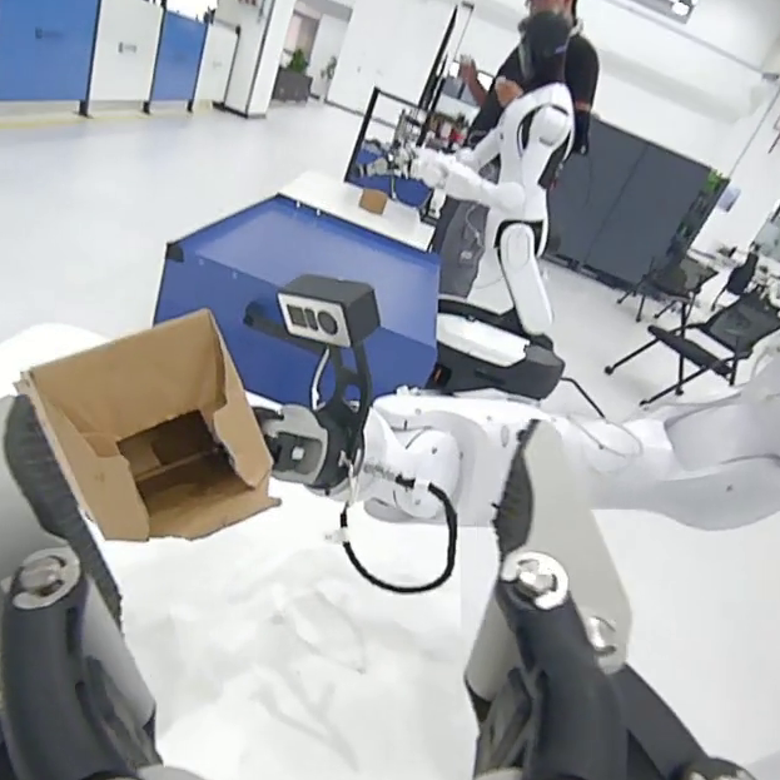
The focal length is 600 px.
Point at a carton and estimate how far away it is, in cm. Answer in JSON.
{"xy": [197, 472], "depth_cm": 29.1}
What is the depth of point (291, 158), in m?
6.037
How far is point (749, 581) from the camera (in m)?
2.249
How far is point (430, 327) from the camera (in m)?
0.947
